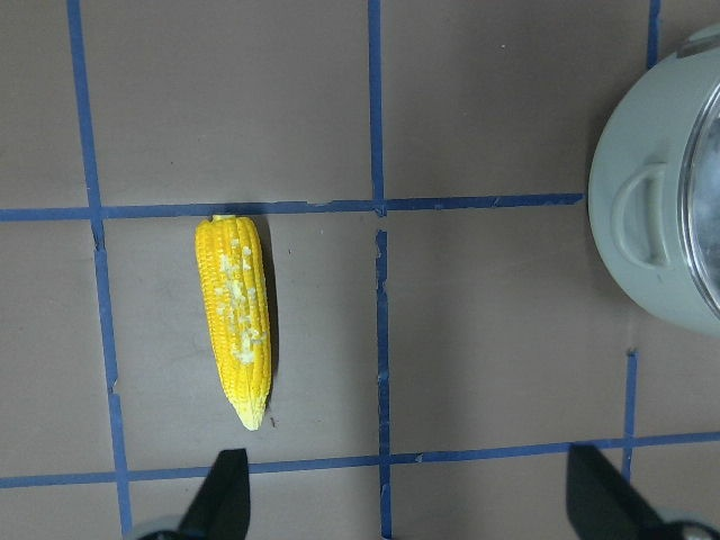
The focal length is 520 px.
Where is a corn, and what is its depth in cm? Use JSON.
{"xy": [228, 252], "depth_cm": 40.2}
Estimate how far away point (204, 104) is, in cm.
42.8
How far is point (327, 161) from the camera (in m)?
0.443
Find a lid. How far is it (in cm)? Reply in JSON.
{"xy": [701, 168], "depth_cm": 33.7}
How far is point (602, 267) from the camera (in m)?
0.477
